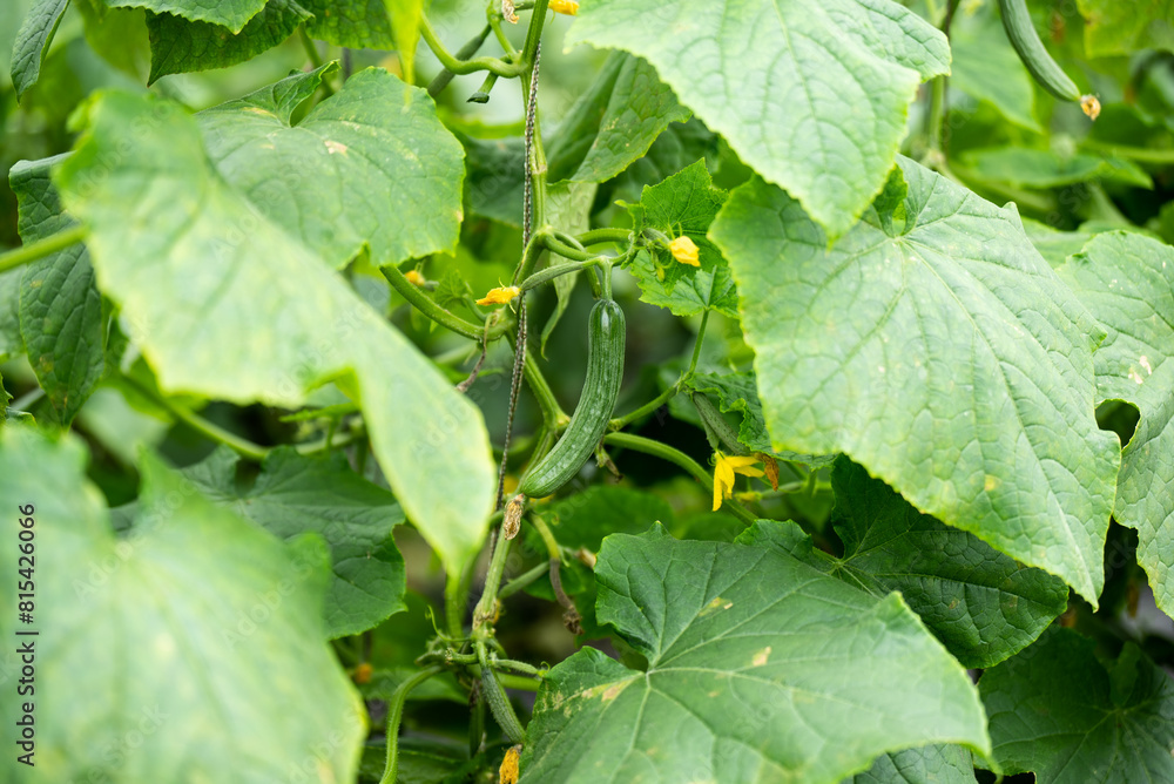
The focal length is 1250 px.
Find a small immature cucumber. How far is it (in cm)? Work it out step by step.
Pixel: (586, 407)
Edge pixels: (544, 497), (621, 311)
Size in pixels = sqrt((621 - 544)^2 + (497 - 311)^2) = 201 px
Physical size ≈ 9.6 cm
Depth = focal length * physical size / size in pixels = 1250 * 9.6 / 201 = 59.7 cm
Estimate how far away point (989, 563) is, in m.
0.610
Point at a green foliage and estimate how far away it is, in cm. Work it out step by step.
Pixel: (932, 364)
Edge pixels: (742, 188), (1105, 522)
Size in pixels = sqrt((1105 - 742)^2 + (522 - 188)^2) = 493 px
Physical size ≈ 21.7 cm
Depth = focal length * physical size / size in pixels = 1250 * 21.7 / 493 = 55.0 cm
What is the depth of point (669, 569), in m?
0.616
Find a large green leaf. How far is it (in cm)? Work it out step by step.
Pixel: (262, 310)
Edge pixels: (79, 144), (487, 514)
Size in pixels = sqrt((487 - 79)^2 + (514 - 144)^2) = 551 px
Physical size ≈ 19.8 cm
Depth = focal length * physical size / size in pixels = 1250 * 19.8 / 551 = 44.9 cm
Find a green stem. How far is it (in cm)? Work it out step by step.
Pixel: (675, 459)
Edge pixels: (608, 433), (754, 516)
Size in pixels = sqrt((754 - 608)^2 + (516 - 433)^2) = 168 px
Physical size ≈ 8.9 cm
Depth = focal length * physical size / size in pixels = 1250 * 8.9 / 168 = 66.2 cm
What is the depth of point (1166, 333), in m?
0.673
